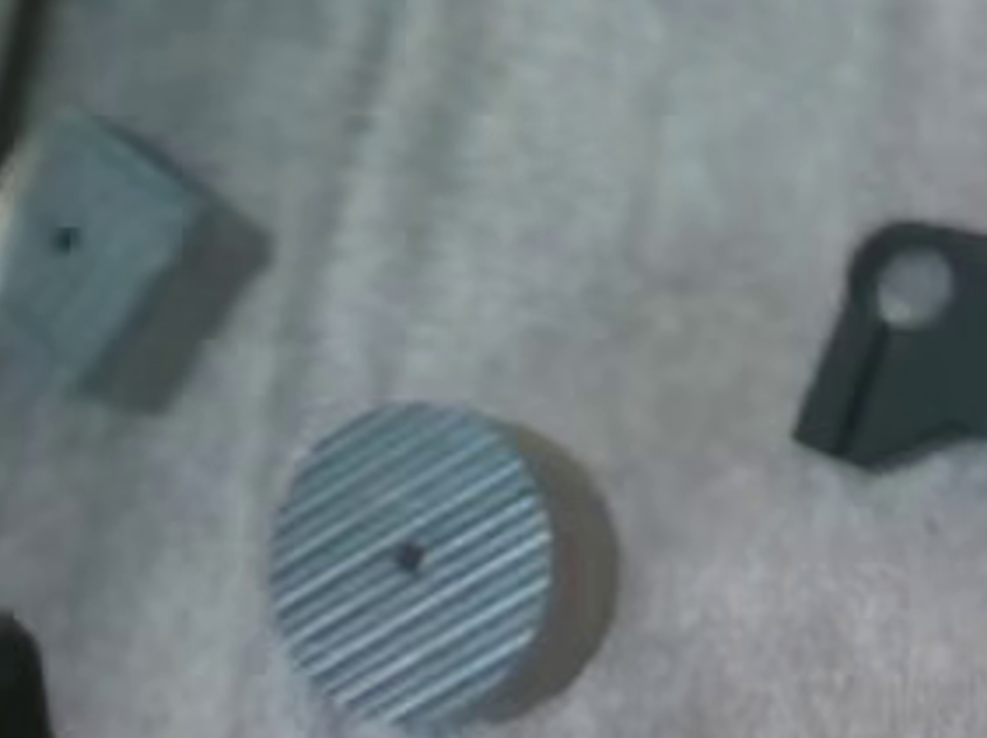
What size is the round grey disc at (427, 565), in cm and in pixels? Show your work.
Actual size ~ 5.5 cm
Endpoints: (273, 550), (614, 584)
Size in pixels = sqrt((614 - 273)**2 + (584 - 550)**2) = 343 px
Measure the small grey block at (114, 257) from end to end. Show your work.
Actual size ~ 4.0 cm
Endpoints: (49, 363), (170, 167)
Size in pixels = sqrt((170 - 49)**2 + (363 - 167)**2) = 230 px
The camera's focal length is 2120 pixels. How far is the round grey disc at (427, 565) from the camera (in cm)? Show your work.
Distance = focal length * actual size / size in pixels = 2120 * 5.5 / 343 = 34.0 cm
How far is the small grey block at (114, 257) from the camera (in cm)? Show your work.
Distance = focal length * actual size / size in pixels = 2120 * 4.0 / 230 = 36.9 cm
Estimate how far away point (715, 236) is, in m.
0.357
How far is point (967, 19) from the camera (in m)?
0.350
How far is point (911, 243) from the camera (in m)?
0.334
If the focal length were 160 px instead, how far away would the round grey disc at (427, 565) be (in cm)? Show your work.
Distance = focal length * actual size / size in pixels = 160 * 5.5 / 343 = 2.6 cm
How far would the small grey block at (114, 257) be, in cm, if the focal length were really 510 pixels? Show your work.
Distance = focal length * actual size / size in pixels = 510 * 4.0 / 230 = 8.9 cm
